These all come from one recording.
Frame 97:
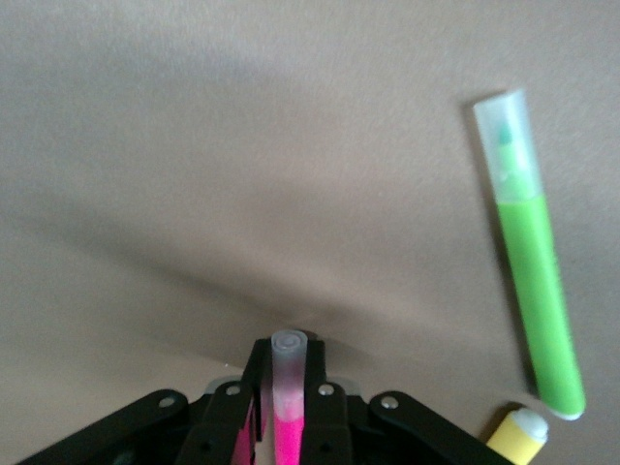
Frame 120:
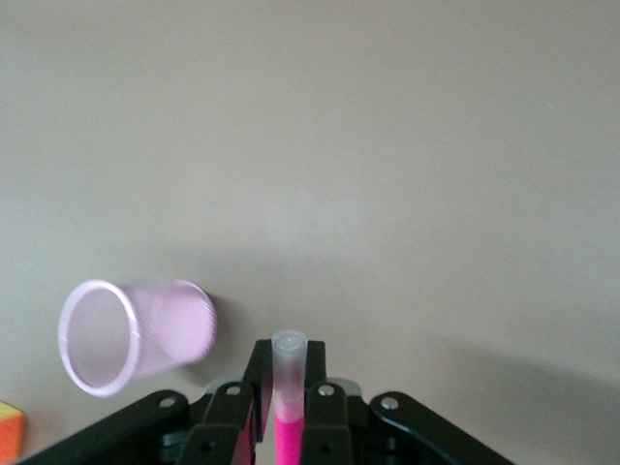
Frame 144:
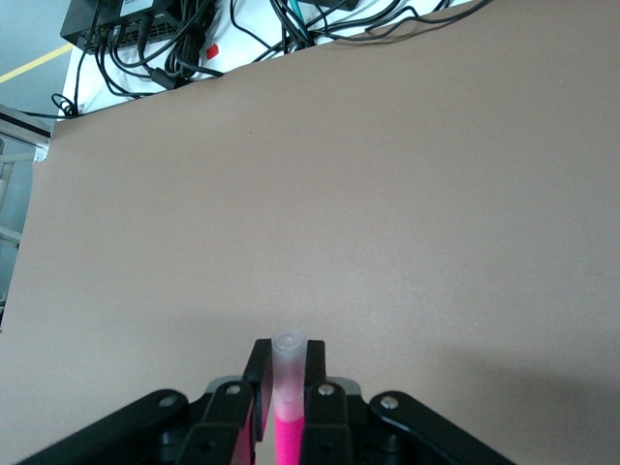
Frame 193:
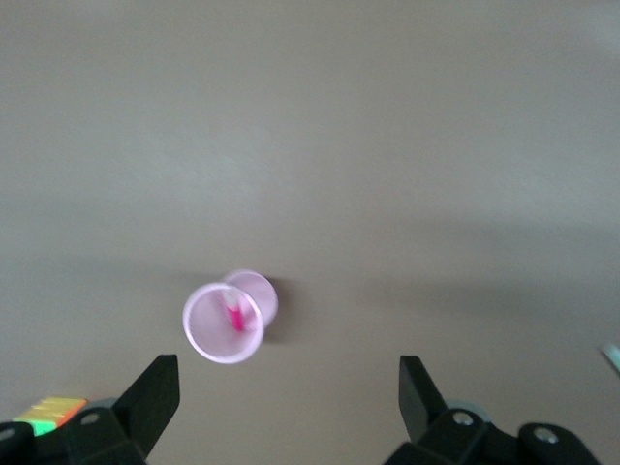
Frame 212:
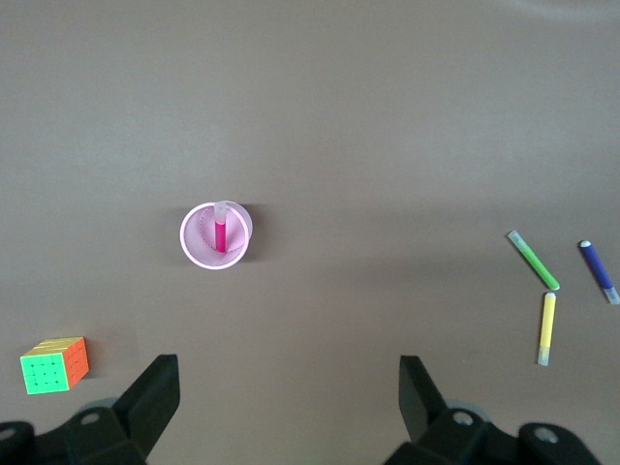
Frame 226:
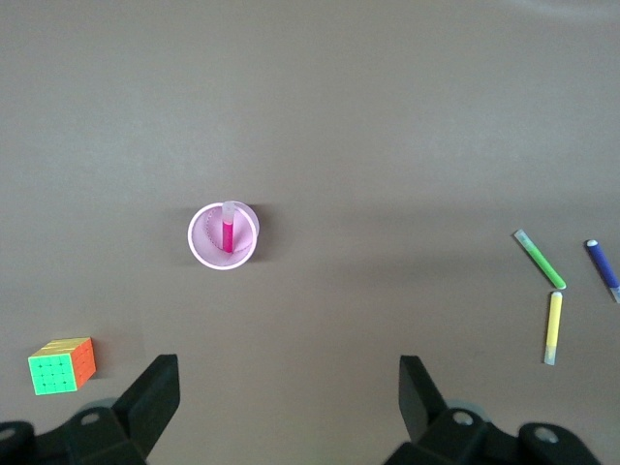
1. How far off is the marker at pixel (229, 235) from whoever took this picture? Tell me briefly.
I'd estimate 53.7 cm.
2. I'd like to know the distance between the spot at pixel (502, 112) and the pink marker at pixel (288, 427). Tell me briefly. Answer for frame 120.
About 26.0 cm, straight-line.
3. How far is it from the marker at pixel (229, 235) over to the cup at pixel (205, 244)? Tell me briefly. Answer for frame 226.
It's about 4.0 cm.
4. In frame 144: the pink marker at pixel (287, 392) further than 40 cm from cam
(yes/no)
no
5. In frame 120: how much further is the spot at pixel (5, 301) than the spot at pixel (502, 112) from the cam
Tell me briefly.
It's 23.4 cm farther away.
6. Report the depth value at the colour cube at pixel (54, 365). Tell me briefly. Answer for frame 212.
54.1 cm.
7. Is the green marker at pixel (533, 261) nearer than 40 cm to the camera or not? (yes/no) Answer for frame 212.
no
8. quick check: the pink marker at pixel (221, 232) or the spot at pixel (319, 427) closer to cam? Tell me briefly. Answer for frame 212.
The pink marker at pixel (221, 232) is closer to the camera.
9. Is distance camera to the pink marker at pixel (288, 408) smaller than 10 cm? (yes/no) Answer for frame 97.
no
